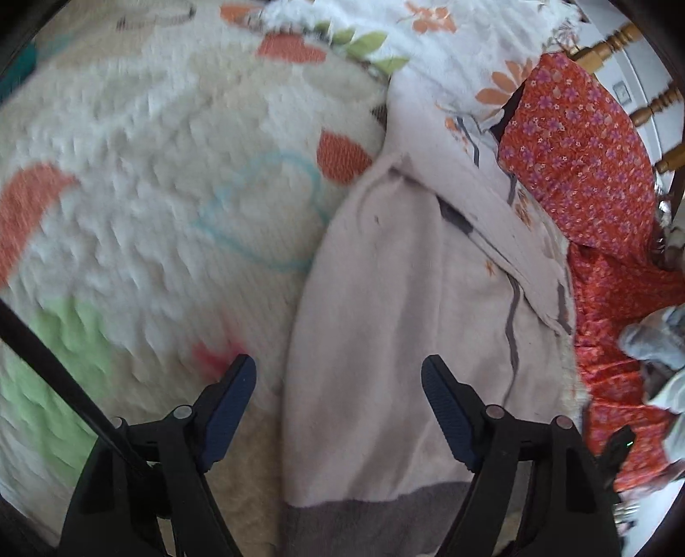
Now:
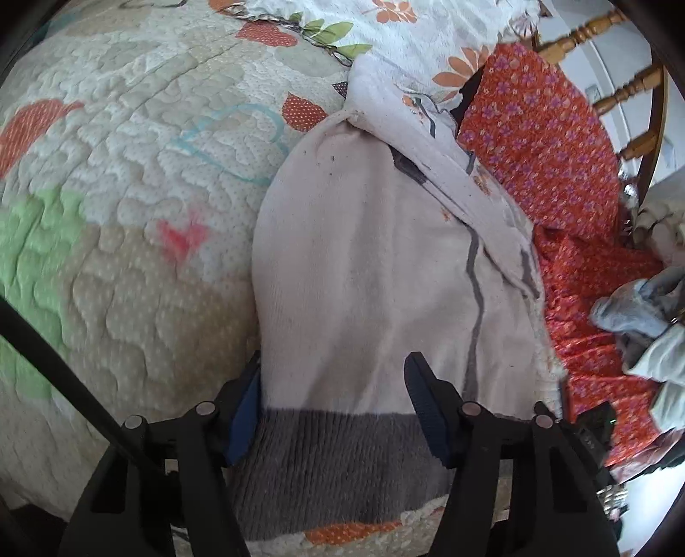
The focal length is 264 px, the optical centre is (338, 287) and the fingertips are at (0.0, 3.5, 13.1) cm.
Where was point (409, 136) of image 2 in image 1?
[456, 177]
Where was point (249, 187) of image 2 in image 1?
[287, 279]
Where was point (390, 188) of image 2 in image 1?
[437, 253]
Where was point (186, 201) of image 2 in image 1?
[217, 309]
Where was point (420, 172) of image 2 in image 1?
[467, 223]
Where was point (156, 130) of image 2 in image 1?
[171, 208]
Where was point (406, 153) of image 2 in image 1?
[454, 204]
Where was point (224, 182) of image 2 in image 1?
[258, 277]
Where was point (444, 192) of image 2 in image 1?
[489, 241]
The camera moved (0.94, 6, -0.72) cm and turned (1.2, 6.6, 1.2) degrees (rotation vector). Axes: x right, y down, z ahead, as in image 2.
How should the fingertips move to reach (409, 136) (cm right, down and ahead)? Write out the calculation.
Match in image 1: (456, 177)
Lens distortion: too large to triangulate
Depth by eye ≈ 26.7 cm
Right of the camera ≈ 8.3 cm
Down from the camera ≈ -17.8 cm
Offset = (right, down, depth) − fingertips = (8.3, -17.8, 26.7) − (0.0, 3.5, 13.1) = (8.3, -21.3, 13.6) cm
Between the fingers? no
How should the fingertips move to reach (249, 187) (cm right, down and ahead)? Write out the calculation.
Match in image 1: (287, 279)
Lens distortion: too large to triangulate
Depth by eye ≈ 14.5 cm
Right of the camera ≈ -5.4 cm
Down from the camera ≈ -6.0 cm
Offset = (right, down, depth) − fingertips = (-5.4, -6.0, 14.5) − (0.0, 3.5, 13.1) = (-5.4, -9.5, 1.4) cm
Between the fingers? no
